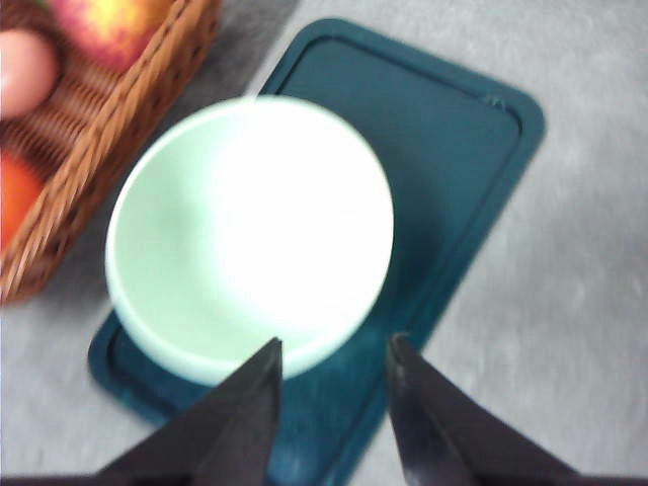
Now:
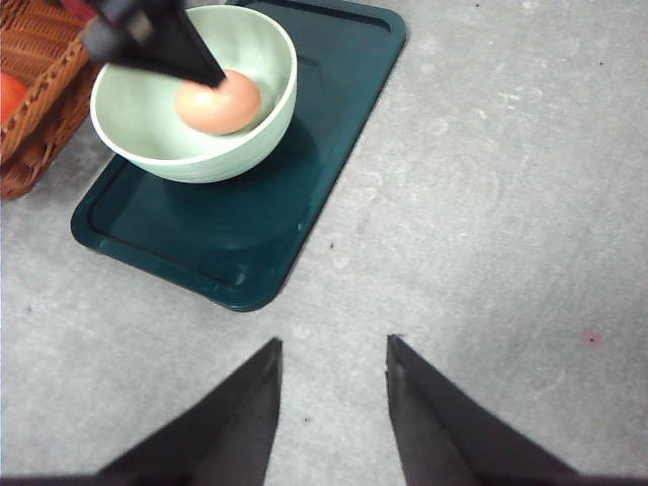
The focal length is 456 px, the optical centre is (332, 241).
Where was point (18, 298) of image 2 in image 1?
[29, 440]
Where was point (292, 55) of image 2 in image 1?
[388, 219]
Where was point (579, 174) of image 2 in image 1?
out of view
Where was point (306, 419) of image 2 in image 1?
out of view
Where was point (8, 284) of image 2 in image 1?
[18, 417]
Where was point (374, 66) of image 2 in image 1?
[491, 182]
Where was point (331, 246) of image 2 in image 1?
hidden
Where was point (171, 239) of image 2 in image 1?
hidden
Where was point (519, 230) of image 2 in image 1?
out of view
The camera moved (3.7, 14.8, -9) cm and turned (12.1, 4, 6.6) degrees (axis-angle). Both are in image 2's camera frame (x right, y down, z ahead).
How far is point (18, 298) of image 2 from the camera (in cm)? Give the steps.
In image 1: (29, 440)
Lens distortion: small
Corrected for the turn = (29, 440) rotated by (-12.1, -4, -6.6) degrees = (-31, 629)
Disparity in y = 629 - 298 = 331 px
Pixels from centre = 629 - 241 = 388 px
Depth = (focal length * move down - pixels from centre * move ahead) / disparity = (456 * 14.8 - 388 * (-9)) / 331 = (6748.8 - (-3492)) / 331 = 10240.8 / 331 = 30.9 cm
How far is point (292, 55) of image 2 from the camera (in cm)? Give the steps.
In image 1: (388, 219)
Lens distortion: small
Corrected for the turn = (388, 219) rotated by (-12.1, -4, -6.6) degrees = (359, 311)
Disparity in y = 311 - 55 = 256 px
Pixels from centre = 311 - 241 = 70 px
Depth = (focal length * move down - pixels from centre * move ahead) / disparity = (456 * 14.8 - 70 * (-9)) / 256 = (6748.8 - (-630)) / 256 = 7378.8 / 256 = 28.8 cm
